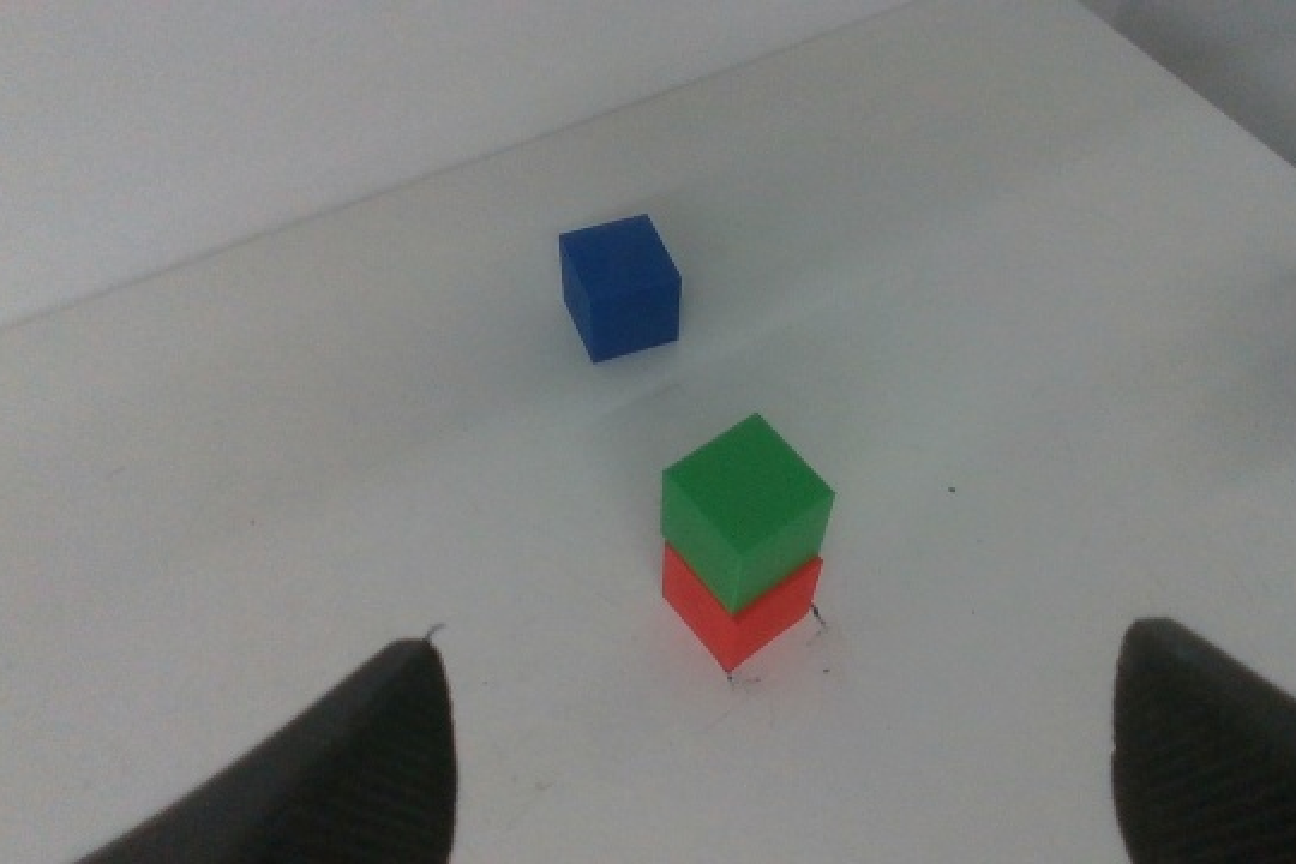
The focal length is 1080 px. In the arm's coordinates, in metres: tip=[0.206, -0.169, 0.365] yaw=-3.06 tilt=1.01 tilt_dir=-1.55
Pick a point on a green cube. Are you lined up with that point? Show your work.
Green cube: pixel (747, 502)
Where the gripper would land, going straight down: below the image
Offset right in the image ≈ 0.018 m
Offset up in the image ≈ 0.179 m
Image right, in the arm's axes = (cos(yaw), sin(yaw)) = (cos(-3.06), sin(-3.06)) = (-0.997, -0.082)
Image up, in the arm's axes = (-sin(yaw), cos(yaw)) = (0.082, -0.997)
Move = offset right × image right + offset up × image up = 0.018 × (-0.997, -0.082) + 0.179 × (0.082, -0.997) = (-0.003, -0.180) m
Goal = tip + move = (0.206, -0.169) + (-0.003, -0.180) = (0.203, -0.349) m
Length of the move = √((-0.003)² + (-0.180)²) = 0.180 m
Lined up (within 0.02 m)? 0.180 ≥ 0.02, so no
